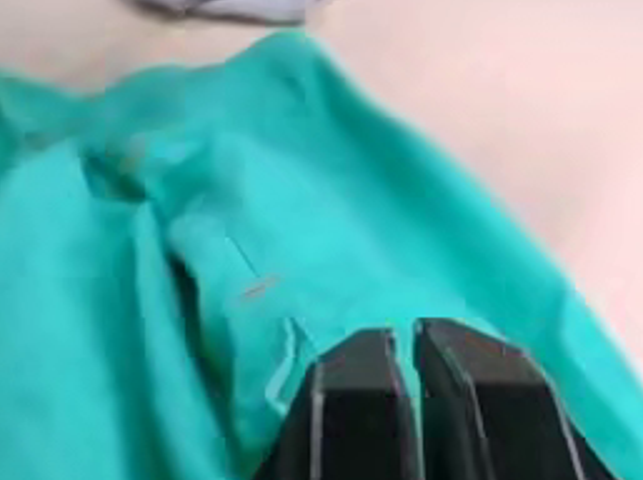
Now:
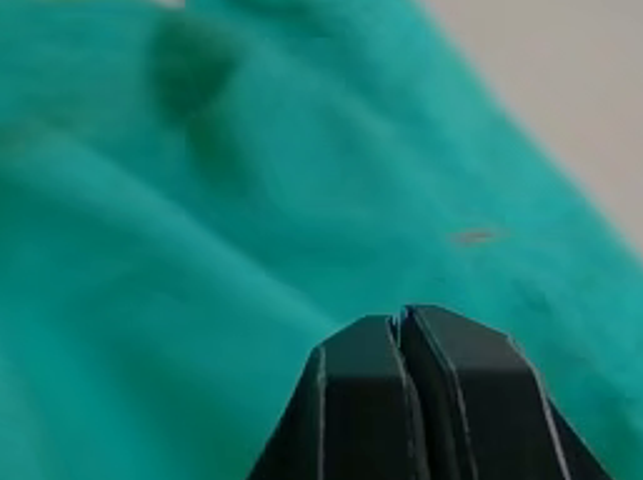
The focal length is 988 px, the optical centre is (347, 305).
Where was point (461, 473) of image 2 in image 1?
on the gripper
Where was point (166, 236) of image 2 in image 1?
hidden
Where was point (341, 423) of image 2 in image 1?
on the gripper
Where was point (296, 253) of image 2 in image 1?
hidden
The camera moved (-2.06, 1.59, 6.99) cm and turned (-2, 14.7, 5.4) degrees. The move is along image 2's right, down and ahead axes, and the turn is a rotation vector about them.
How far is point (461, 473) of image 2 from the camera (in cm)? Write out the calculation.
In image 1: it moves with the camera, so can't triangulate
Estimated depth ≈ 6.8 cm
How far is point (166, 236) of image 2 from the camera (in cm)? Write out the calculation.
In image 1: hidden, so can't triangulate
Estimated depth ≈ 19.8 cm
